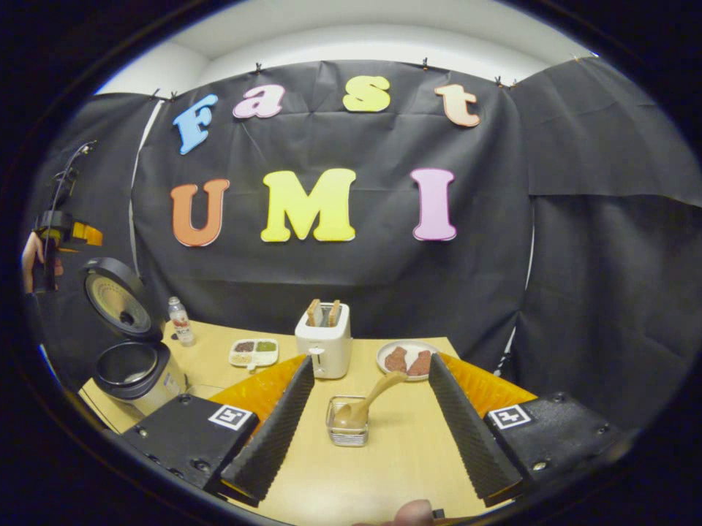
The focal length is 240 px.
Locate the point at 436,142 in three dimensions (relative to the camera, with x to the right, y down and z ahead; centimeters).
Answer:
(33.5, -55.5, 78.0)

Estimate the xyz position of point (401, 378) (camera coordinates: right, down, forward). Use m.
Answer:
(0.076, 0.202, 0.317)

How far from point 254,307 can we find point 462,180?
994mm

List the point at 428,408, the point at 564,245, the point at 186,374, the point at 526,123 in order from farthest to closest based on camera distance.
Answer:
the point at 526,123 → the point at 564,245 → the point at 186,374 → the point at 428,408

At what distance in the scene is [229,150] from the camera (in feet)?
2.61

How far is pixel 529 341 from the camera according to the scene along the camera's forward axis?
2.315 feet

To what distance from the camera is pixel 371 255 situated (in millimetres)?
844

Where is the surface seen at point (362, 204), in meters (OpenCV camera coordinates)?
(0.039, -0.240, 0.829)

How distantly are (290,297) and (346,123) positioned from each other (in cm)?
81.8

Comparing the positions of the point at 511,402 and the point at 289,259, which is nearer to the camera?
the point at 511,402

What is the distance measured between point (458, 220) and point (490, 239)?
0.534 feet

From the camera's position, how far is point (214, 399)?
3.00 inches

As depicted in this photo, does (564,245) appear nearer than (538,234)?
Yes

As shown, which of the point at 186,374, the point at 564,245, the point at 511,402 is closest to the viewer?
the point at 511,402

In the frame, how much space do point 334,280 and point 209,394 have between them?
61.5cm

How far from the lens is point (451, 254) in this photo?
32.41 inches

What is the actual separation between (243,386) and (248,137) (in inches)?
41.18

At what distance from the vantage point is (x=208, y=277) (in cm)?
85.2

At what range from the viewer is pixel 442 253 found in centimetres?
82.6

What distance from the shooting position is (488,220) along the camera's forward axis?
2.620ft

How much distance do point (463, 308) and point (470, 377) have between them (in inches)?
33.35

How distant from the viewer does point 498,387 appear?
83 millimetres

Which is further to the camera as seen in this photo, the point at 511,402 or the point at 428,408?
the point at 428,408
